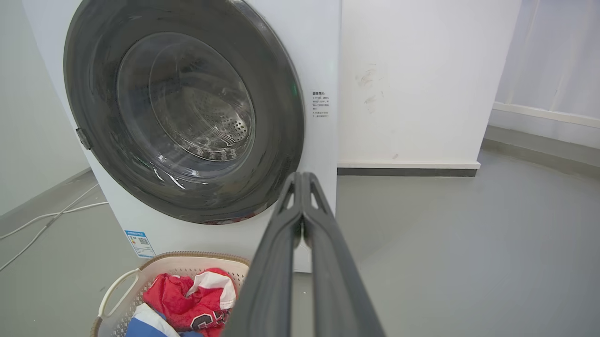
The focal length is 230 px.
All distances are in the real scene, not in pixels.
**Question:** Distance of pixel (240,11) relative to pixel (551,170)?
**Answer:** 150.6 centimetres.

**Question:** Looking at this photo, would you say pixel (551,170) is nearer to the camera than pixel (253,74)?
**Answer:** No.

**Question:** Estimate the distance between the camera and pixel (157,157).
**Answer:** 54.3 centimetres.

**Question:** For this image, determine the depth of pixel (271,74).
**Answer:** 36.5 centimetres.

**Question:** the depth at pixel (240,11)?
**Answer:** 32.7 centimetres.

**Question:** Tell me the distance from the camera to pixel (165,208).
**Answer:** 54.0 centimetres.

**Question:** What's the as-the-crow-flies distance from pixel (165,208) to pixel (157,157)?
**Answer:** 12.3 centimetres.

